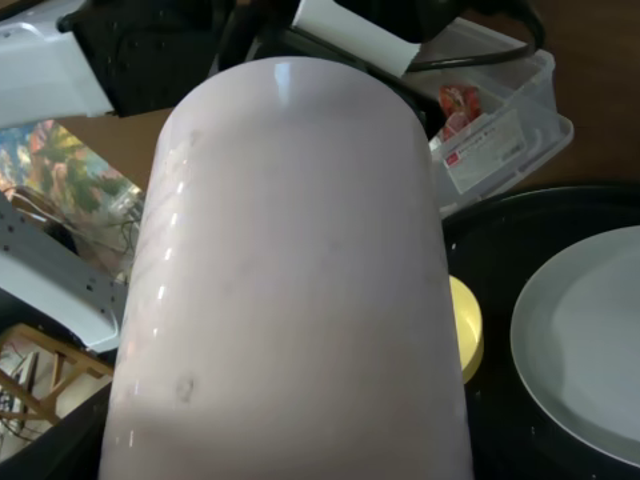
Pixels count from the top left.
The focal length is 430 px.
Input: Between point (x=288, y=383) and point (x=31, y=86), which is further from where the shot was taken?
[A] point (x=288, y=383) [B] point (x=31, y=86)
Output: [B]
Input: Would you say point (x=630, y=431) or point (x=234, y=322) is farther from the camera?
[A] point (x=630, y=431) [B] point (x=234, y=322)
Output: [A]
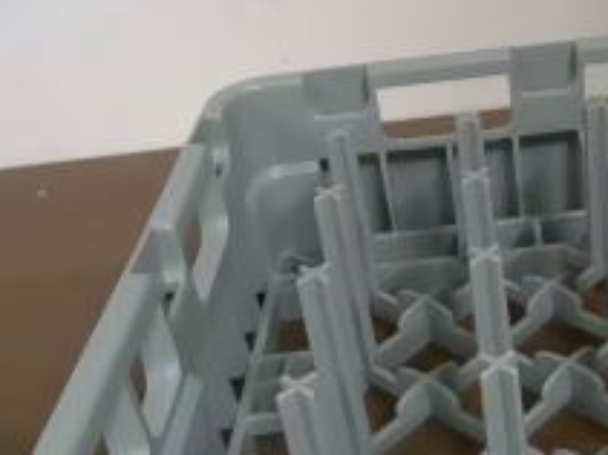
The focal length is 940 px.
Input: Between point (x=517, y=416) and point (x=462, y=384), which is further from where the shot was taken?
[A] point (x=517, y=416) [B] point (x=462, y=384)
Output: [B]
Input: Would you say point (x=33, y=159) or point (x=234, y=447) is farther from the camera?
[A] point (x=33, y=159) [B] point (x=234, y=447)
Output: [A]
